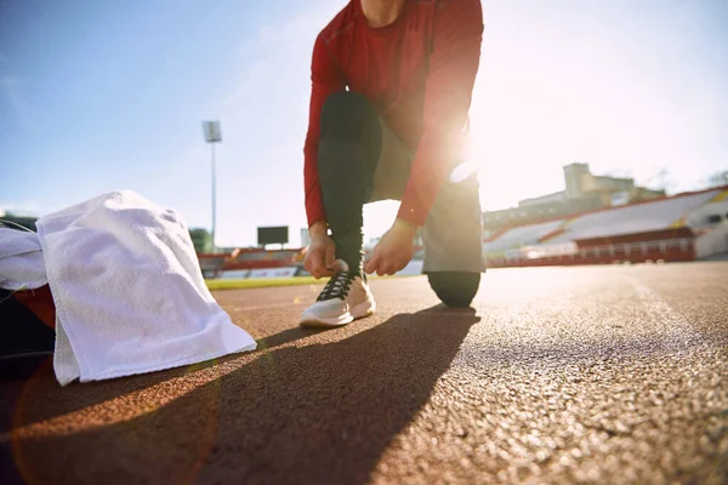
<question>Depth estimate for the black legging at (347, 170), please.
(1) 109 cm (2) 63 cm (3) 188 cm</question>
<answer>1</answer>
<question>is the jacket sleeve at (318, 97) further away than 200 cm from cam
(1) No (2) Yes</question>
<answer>1</answer>
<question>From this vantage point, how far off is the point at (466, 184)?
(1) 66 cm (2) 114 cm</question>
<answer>2</answer>
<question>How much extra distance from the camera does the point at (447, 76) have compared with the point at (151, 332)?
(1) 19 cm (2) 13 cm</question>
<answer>2</answer>
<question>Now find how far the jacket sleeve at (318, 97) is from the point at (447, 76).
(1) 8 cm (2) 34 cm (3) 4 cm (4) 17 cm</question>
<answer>2</answer>
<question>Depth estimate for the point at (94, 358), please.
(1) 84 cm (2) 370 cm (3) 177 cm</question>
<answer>1</answer>
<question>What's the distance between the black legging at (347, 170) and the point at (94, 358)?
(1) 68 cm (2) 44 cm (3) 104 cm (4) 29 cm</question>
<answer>1</answer>
